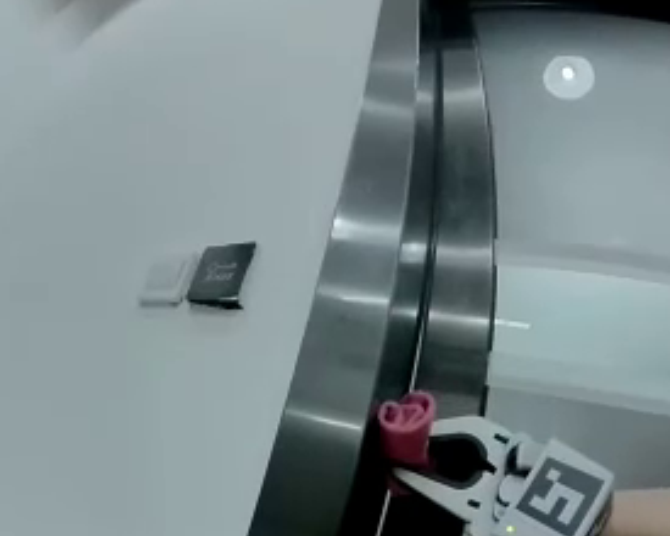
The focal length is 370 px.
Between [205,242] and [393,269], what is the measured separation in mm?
305

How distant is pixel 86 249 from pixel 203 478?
0.576 metres

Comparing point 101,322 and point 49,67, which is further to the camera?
point 49,67

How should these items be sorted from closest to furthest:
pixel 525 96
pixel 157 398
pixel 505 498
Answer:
pixel 505 498, pixel 157 398, pixel 525 96

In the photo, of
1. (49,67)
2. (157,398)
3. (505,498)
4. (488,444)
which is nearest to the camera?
(505,498)

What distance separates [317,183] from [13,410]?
0.674 meters

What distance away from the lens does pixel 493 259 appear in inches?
24.10

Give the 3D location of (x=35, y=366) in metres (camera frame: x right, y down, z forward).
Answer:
(-0.554, 0.153, 0.525)

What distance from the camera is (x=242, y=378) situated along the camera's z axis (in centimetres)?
38.7

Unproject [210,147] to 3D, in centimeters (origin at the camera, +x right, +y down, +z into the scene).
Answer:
(-22.6, -24.0, 69.9)

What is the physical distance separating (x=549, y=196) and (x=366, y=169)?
39.3 cm

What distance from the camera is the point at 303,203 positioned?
52.3 cm

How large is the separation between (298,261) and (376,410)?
0.217m

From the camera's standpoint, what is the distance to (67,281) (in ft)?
2.068

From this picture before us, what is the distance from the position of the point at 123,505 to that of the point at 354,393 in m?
0.315

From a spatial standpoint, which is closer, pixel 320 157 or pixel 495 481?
pixel 495 481

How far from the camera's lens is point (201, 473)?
0.327 metres

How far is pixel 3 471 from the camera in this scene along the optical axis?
407mm

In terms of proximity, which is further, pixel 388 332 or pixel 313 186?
pixel 313 186

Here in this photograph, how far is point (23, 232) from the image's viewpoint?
2.818 ft

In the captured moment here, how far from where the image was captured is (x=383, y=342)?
0.329 meters

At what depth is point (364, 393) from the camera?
0.303 metres

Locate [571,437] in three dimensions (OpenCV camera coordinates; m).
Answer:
(0.318, 0.194, 0.426)
